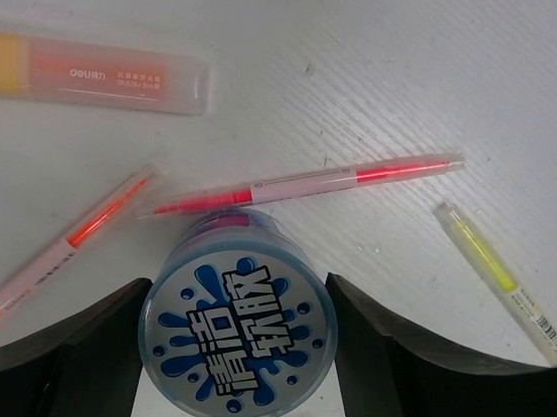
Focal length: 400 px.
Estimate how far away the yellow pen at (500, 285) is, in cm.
20.0
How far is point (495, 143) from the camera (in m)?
0.19
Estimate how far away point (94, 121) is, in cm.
17.4
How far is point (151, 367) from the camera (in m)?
0.12
